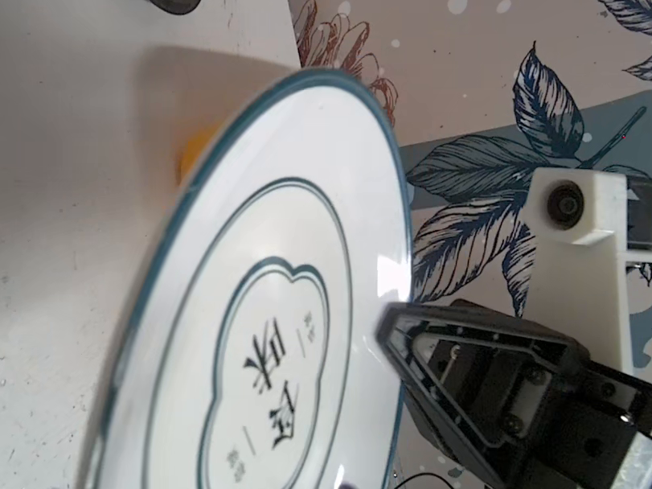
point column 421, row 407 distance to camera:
25.3 cm
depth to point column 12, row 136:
26.5 cm
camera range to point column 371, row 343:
23.4 cm
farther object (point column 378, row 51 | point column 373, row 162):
point column 378, row 51
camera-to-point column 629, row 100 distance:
68.9 cm
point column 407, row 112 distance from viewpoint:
76.4 cm
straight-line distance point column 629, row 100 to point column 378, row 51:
28.3 cm
